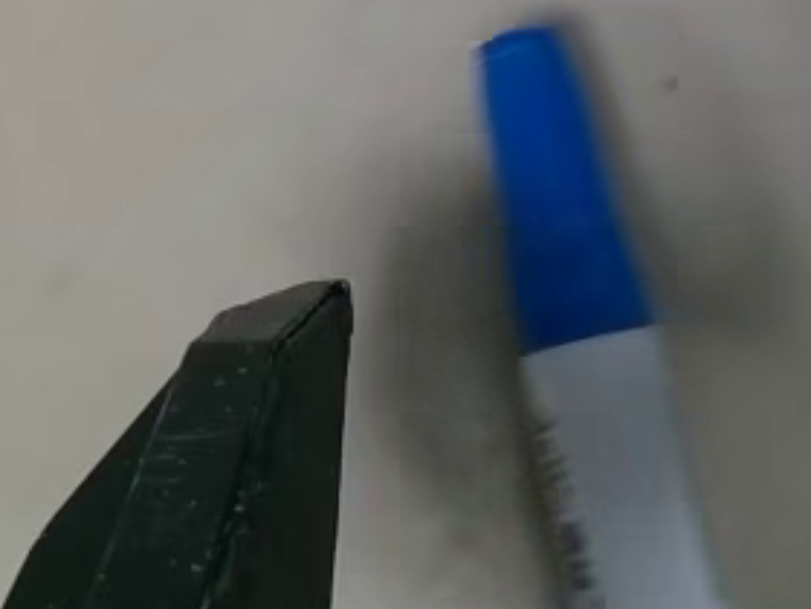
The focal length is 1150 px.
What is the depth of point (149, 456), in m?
0.07
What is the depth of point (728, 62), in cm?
13.4
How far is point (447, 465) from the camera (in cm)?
12.1
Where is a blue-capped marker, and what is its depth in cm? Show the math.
Pixel: (583, 323)
Opposite edges: (541, 473), (680, 441)
Size in the image = √((680 - 541)² + (473 - 441)²) = 143 px
True size ≈ 1.3 cm
Depth = focal length · true size / size in the image = 1150 · 1.3 / 143 = 10.5 cm
